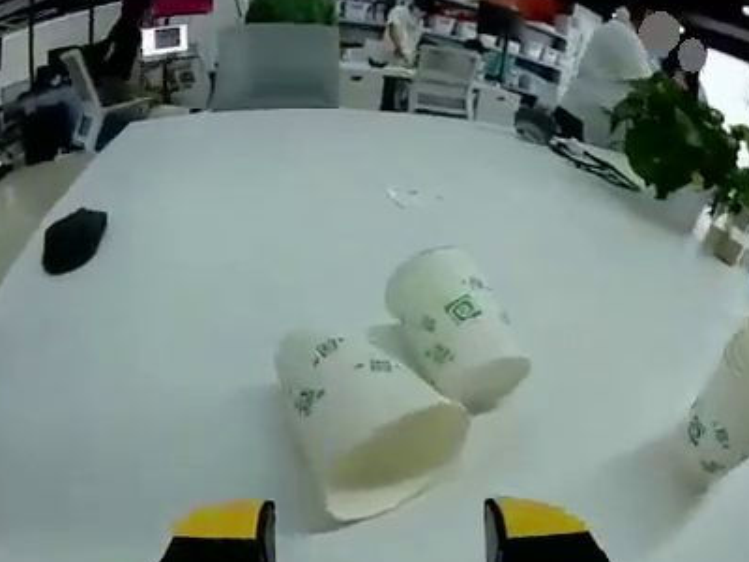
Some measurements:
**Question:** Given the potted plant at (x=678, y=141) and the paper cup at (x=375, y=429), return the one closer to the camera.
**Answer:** paper cup

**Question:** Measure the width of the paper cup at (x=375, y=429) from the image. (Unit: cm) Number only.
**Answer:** 5.7

